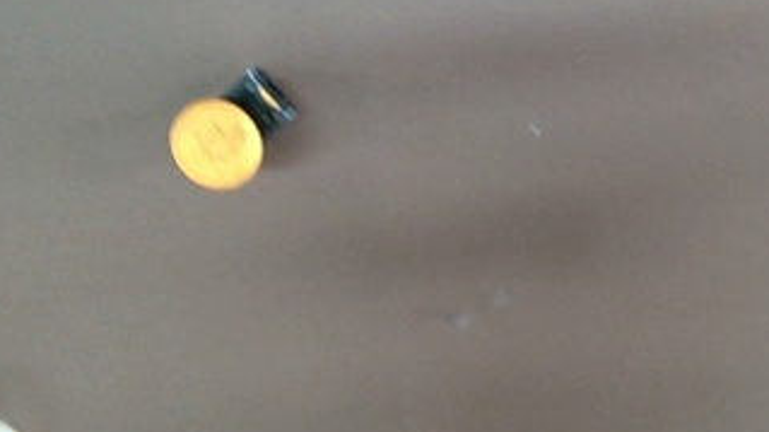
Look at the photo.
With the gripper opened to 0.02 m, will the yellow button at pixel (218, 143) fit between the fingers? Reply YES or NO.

NO.

